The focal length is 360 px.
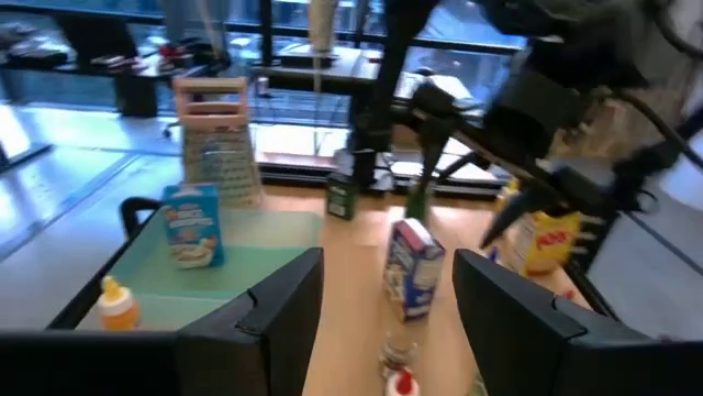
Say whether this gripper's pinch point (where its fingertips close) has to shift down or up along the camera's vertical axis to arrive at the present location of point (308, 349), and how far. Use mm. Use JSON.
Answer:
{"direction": "down", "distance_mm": 17}

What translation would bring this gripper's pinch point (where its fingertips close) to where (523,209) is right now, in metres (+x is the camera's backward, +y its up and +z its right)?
(-0.207, 0.012, 0.141)

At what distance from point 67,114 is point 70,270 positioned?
2360mm

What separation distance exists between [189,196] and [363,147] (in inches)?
14.04

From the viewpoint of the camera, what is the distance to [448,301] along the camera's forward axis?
0.532 metres

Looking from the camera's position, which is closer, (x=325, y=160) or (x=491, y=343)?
(x=491, y=343)

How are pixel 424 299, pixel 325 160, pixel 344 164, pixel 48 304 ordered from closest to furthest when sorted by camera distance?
pixel 424 299
pixel 344 164
pixel 325 160
pixel 48 304

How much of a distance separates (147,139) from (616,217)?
10.758 ft

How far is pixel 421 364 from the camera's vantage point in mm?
436

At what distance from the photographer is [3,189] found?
216.4 centimetres

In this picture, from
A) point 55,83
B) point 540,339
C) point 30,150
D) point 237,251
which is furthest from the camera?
point 55,83

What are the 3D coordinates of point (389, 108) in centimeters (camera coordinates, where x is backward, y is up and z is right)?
(-67.4, 17.6, 6.6)

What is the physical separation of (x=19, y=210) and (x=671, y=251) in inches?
156.82

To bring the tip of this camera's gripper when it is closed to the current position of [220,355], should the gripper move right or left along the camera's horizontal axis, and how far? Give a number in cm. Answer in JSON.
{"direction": "left", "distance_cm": 2.7}

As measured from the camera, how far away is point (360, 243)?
638 millimetres

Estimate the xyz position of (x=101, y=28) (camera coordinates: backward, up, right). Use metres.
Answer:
(-1.835, 0.905, -1.322)

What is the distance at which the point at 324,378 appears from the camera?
41.0 centimetres

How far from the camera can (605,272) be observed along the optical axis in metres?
2.039

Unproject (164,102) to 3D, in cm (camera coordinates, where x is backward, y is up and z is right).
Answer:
(-323.0, 90.2, -174.3)

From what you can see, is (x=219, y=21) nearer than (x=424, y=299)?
No

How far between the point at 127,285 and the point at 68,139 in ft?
10.328

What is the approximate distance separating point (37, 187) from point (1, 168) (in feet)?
1.179

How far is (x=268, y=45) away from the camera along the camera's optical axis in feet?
3.741

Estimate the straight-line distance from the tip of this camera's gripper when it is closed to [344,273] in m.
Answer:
0.467

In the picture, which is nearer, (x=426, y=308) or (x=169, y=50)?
(x=426, y=308)

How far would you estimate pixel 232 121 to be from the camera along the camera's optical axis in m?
0.589

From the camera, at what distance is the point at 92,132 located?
9.795 feet
